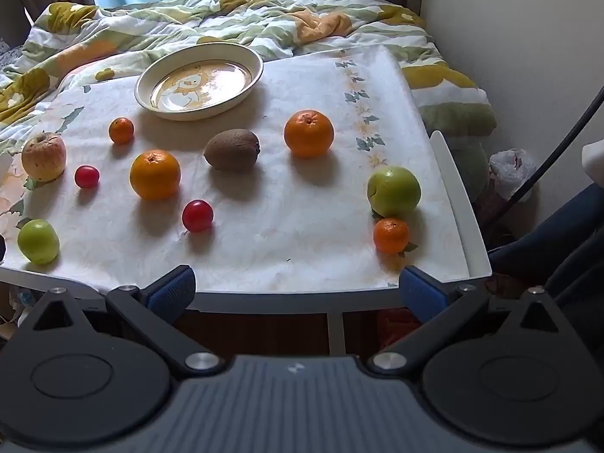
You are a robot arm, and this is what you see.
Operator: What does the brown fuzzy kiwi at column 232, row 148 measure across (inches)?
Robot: 2.5 in.
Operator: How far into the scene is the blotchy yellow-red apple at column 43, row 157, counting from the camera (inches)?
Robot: 12.4 in.
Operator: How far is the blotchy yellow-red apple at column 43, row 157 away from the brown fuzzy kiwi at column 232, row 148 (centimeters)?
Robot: 25.5 cm.
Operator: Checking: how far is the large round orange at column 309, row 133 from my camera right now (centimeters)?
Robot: 34.3 cm.
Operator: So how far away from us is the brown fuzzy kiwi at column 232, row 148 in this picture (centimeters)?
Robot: 33.3 cm.
